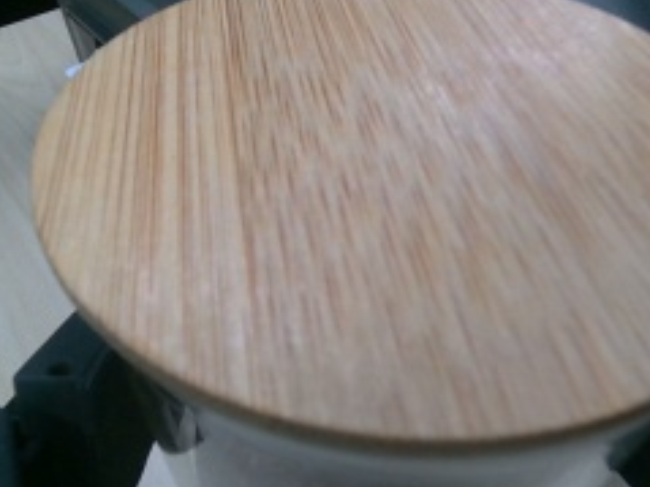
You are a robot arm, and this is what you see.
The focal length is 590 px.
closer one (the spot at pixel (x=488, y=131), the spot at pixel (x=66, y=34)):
the spot at pixel (x=488, y=131)
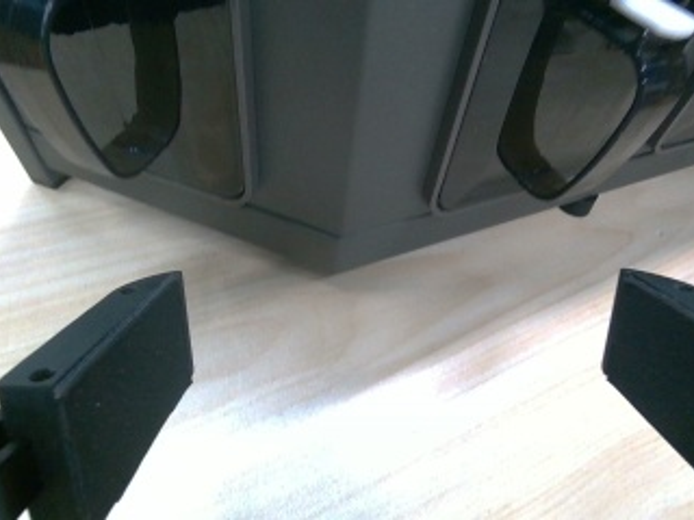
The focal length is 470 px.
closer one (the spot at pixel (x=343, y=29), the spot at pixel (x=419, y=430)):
the spot at pixel (x=343, y=29)
